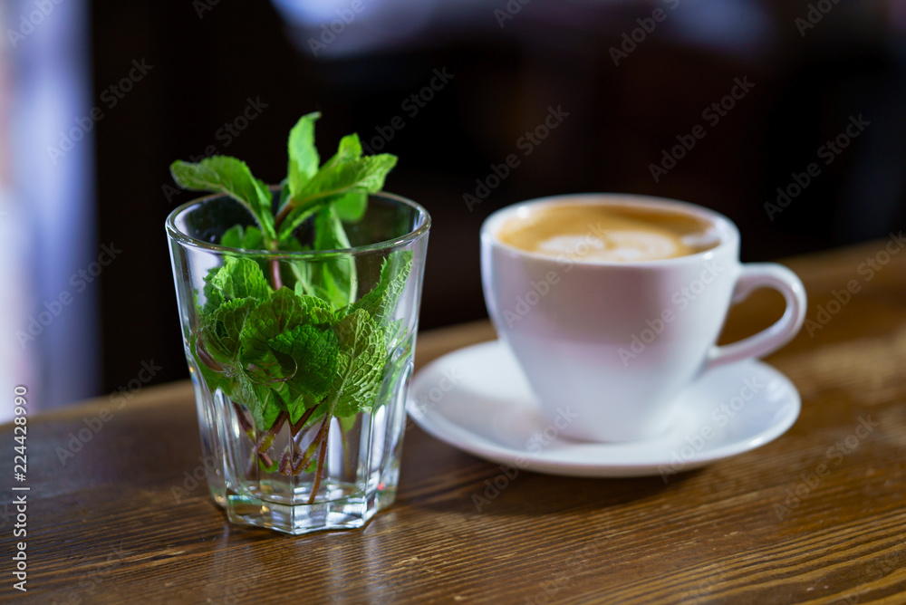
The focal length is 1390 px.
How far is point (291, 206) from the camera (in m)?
0.450
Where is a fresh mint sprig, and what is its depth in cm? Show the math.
Pixel: (296, 302)
Opposite edges: (302, 118), (310, 501)
Size in the image = √((310 − 302)² + (501 − 118)²) = 383 px
Real size ≈ 11.8 cm
Depth = focal length × real size / size in the image = 1390 × 11.8 / 383 = 42.8 cm
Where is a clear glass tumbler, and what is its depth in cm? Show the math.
Pixel: (302, 361)
Opposite edges: (299, 228), (304, 532)
Size in the image = √((304 − 299)² + (532 − 228)²) = 304 px
Real size ≈ 9.5 cm
Depth = focal length × real size / size in the image = 1390 × 9.5 / 304 = 43.4 cm
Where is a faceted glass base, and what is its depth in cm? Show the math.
Pixel: (310, 513)
Opposite edges: (226, 515), (391, 503)
Size in the image = √((391 − 226)² + (515 − 503)²) = 165 px
Real size ≈ 5.3 cm
Depth = focal length × real size / size in the image = 1390 × 5.3 / 165 = 44.6 cm
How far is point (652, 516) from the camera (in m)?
0.451
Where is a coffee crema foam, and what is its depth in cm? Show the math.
Pixel: (607, 232)
Opposite edges: (498, 230), (719, 237)
Size in the image = √((719 − 498)² + (237 − 230)²) = 221 px
Real size ≈ 8.4 cm
Depth = focal length × real size / size in the image = 1390 × 8.4 / 221 = 52.8 cm
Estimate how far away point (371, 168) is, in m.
0.436
